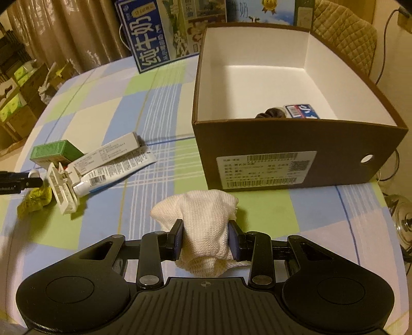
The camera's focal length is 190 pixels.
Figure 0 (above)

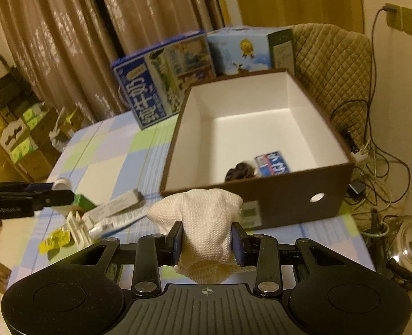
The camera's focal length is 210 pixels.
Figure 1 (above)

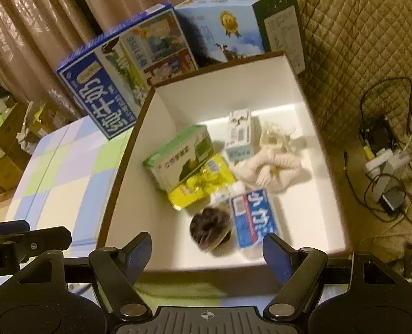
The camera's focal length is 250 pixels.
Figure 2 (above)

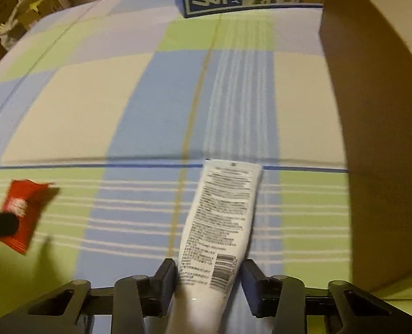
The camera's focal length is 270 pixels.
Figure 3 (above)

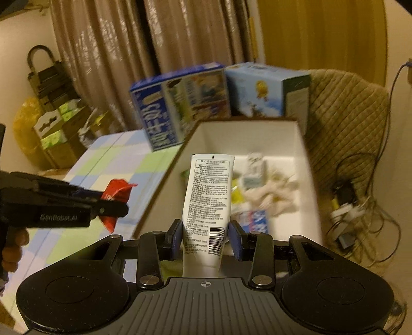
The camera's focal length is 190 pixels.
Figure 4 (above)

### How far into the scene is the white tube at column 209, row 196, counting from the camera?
Approximately 158 mm.

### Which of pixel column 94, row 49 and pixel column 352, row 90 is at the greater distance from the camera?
Pixel column 94, row 49.

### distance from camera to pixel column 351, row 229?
Approximately 541 mm.

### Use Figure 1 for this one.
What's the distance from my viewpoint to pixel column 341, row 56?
Approximately 564 mm.

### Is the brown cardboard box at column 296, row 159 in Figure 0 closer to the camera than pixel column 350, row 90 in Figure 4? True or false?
True.

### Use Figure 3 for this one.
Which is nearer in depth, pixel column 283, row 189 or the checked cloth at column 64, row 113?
Pixel column 283, row 189.

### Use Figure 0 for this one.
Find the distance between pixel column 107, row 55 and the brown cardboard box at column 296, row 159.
Approximately 1681 mm.

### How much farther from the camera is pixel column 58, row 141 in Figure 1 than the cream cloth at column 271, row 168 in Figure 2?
784 mm.

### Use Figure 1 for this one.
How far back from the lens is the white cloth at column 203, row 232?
Approximately 124 mm.

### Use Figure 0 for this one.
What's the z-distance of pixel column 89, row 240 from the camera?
Approximately 226 mm.

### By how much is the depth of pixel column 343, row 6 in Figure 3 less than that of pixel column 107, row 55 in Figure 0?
994 mm.

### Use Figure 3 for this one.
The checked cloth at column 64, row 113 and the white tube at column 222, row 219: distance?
Approximately 223 mm.

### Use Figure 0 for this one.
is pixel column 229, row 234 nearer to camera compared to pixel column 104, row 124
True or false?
True.

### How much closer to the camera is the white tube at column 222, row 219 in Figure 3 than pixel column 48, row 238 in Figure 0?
71 mm.

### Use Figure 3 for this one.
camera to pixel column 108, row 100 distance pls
Approximately 275 mm.

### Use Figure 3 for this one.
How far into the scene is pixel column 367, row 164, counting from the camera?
Approximately 159 mm.

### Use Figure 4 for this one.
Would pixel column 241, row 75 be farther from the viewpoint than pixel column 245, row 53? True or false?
False.

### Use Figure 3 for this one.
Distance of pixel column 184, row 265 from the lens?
Approximately 139 mm.

